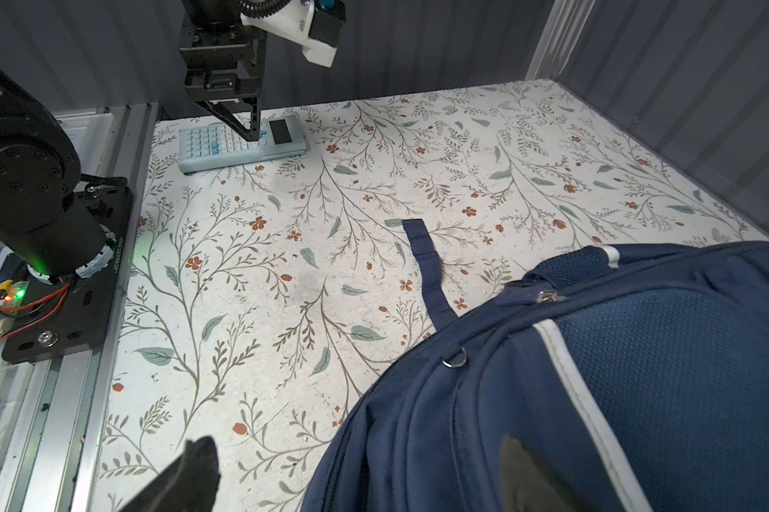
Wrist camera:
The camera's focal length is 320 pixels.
If a person carried the loose strap at 425,262 to the student bag at 659,389, would they be moving it farther from the camera or closer to the camera?
=> Closer
The loose strap at 425,262 stays where it is. Does the student bag at 659,389 need to be moved left or right to reach it?
=> Left
can you tell me if the loose strap at 425,262 is down or up from the student bag at 659,389 in the picture?
=> Up
